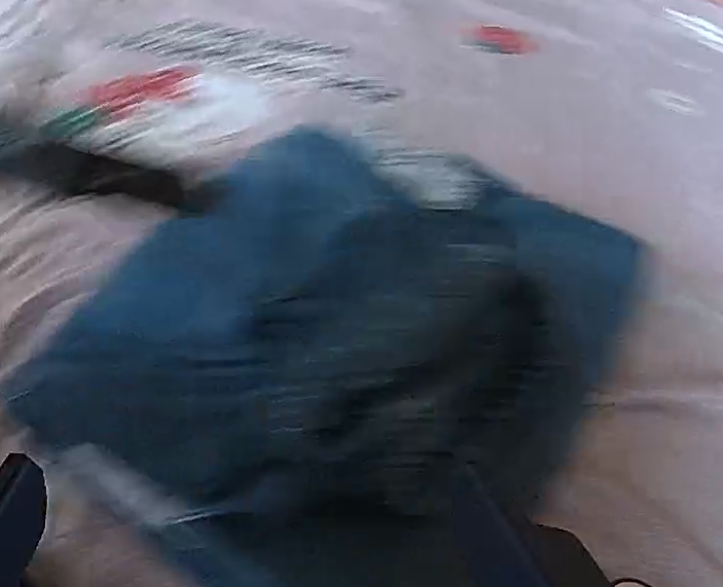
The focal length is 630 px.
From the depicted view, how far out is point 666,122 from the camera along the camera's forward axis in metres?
0.399

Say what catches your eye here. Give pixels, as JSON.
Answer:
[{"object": "pants", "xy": [314, 335]}]

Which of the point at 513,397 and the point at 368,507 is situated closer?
the point at 368,507

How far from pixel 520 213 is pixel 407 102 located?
156mm

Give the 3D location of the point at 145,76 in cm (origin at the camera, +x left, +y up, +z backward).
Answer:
(16.1, 16.8, -44.4)

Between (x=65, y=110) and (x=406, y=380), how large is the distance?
34.4 cm

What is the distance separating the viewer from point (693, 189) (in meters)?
0.344

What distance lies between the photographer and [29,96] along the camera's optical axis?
42.4 cm

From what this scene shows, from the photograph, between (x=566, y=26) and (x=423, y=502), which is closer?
(x=423, y=502)

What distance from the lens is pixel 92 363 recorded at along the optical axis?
21.9cm

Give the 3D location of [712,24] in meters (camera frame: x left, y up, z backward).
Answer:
(-0.385, 0.278, -0.551)

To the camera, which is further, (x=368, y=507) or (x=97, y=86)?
(x=97, y=86)

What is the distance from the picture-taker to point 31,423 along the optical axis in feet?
0.719

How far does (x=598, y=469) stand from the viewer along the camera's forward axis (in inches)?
8.10

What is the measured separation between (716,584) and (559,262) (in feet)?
0.477

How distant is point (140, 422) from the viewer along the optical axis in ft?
0.671

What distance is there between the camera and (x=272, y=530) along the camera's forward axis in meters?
0.183

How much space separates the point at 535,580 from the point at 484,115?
1.147 ft
